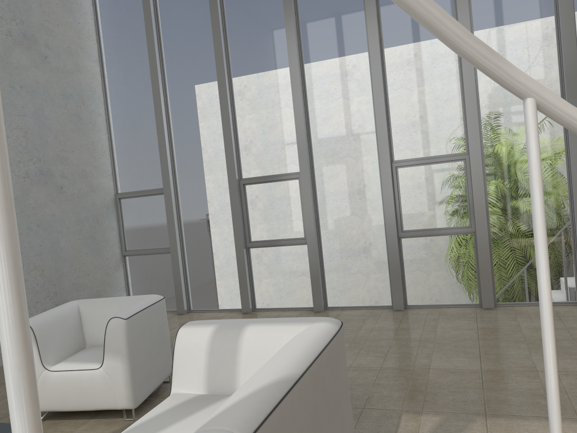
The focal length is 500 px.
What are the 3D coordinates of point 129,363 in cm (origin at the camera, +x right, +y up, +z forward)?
(-104, -96, 326)

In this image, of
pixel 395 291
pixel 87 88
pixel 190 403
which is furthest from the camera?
pixel 87 88

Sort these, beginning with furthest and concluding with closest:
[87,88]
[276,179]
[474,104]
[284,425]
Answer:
[87,88], [276,179], [474,104], [284,425]

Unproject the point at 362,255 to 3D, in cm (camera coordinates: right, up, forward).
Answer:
(83, -44, 566)

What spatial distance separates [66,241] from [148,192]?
1191 millimetres

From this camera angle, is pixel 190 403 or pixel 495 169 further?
pixel 495 169

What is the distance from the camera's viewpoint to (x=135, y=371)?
3.31 m

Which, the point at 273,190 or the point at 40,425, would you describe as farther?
the point at 273,190

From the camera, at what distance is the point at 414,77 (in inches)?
210

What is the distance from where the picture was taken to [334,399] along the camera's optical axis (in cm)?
232

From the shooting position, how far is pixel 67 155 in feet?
19.4

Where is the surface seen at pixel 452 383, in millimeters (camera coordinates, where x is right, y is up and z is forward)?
(1106, -1125, 3364)

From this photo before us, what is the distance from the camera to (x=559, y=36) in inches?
190

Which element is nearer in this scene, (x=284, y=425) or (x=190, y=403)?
(x=284, y=425)

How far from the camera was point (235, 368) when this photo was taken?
261 centimetres

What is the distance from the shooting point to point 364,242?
563cm

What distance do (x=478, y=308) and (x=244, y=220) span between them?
280 cm

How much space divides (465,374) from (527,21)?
3.54 metres

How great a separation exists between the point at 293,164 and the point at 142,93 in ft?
7.39

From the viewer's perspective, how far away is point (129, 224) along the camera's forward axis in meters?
6.66

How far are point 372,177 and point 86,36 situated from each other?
407 centimetres

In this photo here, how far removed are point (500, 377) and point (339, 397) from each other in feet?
5.13

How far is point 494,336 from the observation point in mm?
4256
